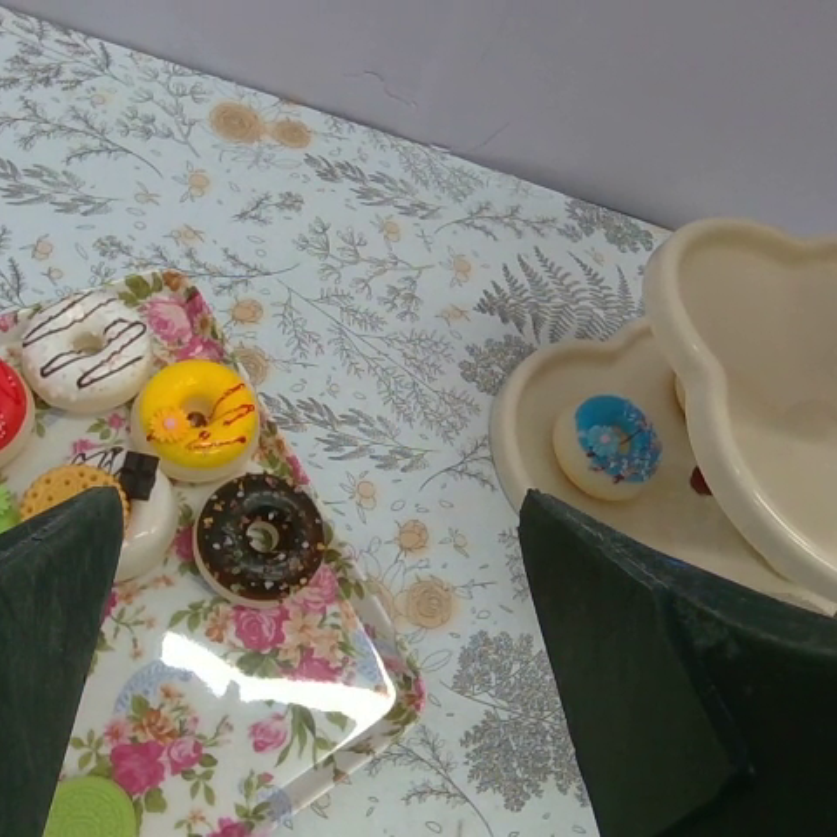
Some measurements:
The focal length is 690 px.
A tight bounding box around the glossy cream donut at (88, 344) must grow to also include the chocolate-brown donut at (250, 576). Which side edge has to be pushed outward, the right or left one? right
Say someone nudges the glossy cream donut at (88, 344) straight toward the middle of the picture. Would it slide left or right? right
Would a gripper entering from the right border of the photo reach the chocolate-brown donut at (250, 576) sooner than one entering from the left border? no
